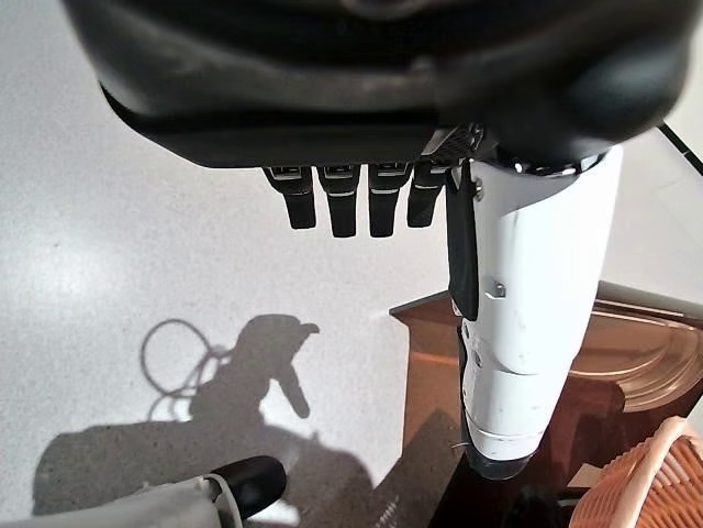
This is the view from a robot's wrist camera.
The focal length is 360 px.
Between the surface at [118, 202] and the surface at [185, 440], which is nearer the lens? the surface at [185, 440]
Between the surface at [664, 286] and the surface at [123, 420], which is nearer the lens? the surface at [123, 420]
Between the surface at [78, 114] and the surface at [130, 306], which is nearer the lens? the surface at [130, 306]
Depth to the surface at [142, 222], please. 20.0 inches
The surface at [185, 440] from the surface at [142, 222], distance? 11.8 inches
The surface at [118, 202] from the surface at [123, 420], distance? 11.6 inches
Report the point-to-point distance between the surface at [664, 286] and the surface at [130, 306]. 41.1 inches
